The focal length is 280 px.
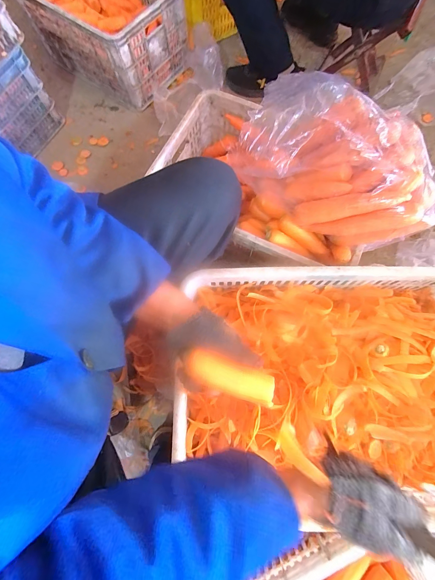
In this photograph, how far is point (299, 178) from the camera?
58.9 cm

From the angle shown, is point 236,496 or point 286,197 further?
point 286,197

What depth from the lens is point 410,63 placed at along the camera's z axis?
3.077 feet

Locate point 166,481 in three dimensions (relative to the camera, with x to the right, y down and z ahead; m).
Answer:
(-0.053, 0.201, 0.310)

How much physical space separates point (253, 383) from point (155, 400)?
52.5 centimetres

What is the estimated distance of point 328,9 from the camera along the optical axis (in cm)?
84.1

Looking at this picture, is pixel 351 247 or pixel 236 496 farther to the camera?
pixel 351 247

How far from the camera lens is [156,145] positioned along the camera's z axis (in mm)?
966

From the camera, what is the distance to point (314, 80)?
0.496 m

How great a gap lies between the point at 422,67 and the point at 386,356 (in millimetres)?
1093

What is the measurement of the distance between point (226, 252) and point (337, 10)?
0.885 metres

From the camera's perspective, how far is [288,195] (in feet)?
1.935

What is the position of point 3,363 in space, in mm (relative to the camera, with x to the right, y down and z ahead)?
(-176, 58, 235)

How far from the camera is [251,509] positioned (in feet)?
0.937

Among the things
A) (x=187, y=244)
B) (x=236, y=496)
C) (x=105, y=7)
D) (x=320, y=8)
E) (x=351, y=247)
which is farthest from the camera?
(x=105, y=7)

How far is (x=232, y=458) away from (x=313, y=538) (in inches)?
16.12

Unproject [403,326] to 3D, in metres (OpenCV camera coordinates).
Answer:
(0.382, 0.071, 0.564)

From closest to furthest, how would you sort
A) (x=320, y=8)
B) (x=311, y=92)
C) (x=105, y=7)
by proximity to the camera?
(x=311, y=92)
(x=320, y=8)
(x=105, y=7)

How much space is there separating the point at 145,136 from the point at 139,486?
105.2 centimetres

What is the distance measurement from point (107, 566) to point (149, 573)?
1.33 inches

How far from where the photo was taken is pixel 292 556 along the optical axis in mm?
549

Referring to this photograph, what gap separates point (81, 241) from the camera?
31.1 centimetres

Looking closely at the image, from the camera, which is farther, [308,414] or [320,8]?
[320,8]
